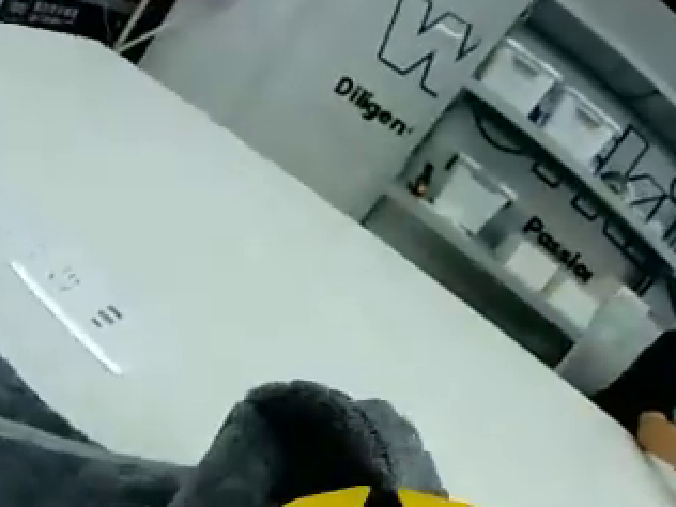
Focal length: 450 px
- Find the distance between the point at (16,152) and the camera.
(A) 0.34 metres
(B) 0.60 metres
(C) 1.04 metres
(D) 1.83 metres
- (A) 0.34 metres
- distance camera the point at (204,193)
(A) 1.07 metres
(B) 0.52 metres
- (B) 0.52 metres
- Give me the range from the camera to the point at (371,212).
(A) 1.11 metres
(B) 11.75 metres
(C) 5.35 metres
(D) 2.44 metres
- (D) 2.44 metres
